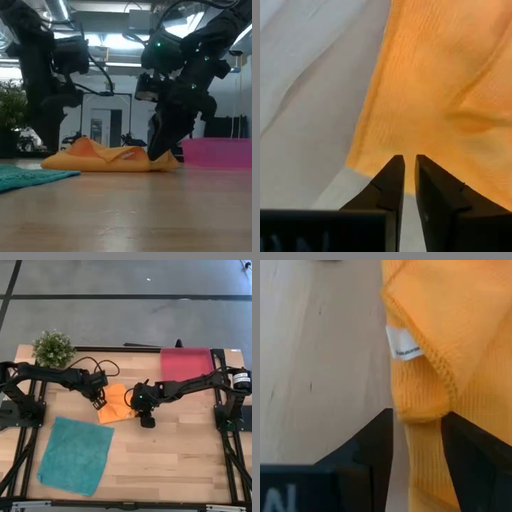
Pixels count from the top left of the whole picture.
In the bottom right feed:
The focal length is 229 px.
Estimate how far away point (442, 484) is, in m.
0.11
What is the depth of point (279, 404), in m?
0.13
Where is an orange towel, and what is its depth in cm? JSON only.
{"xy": [417, 411], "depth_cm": 10.4}
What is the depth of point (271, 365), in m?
0.14
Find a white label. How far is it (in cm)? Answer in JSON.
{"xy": [404, 349], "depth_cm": 10.6}
